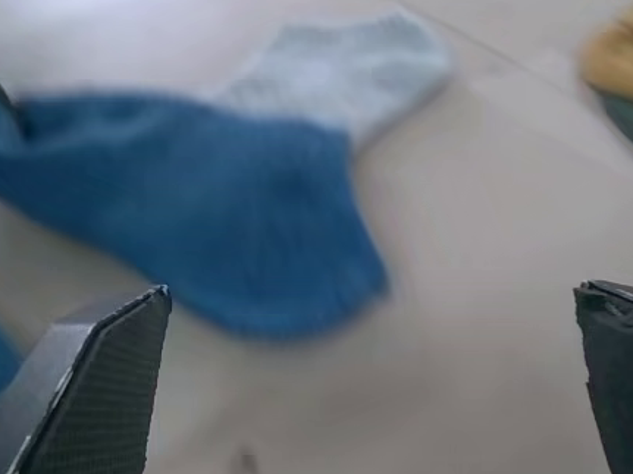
depth excess of pixel column 312, row 5 over pixel column 21, row 185 = 106 mm
pixel column 50, row 404 distance from viewpoint = 62 mm
pixel column 60, row 427 depth from viewpoint = 61 mm
measured distance pixel column 21, row 185 to pixel column 273, row 55 = 131 mm
pixel column 50, row 153 depth estimate = 206 mm
farthest of pixel column 273, row 55 and pixel column 364, row 259 = pixel column 273, row 55
d(pixel column 364, row 259, pixel column 50, row 153) = 118 mm
